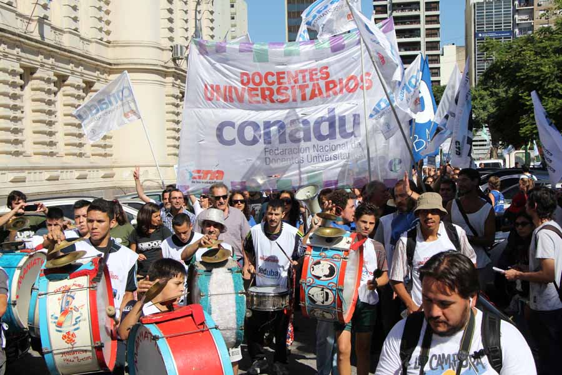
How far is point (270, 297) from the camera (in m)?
5.812
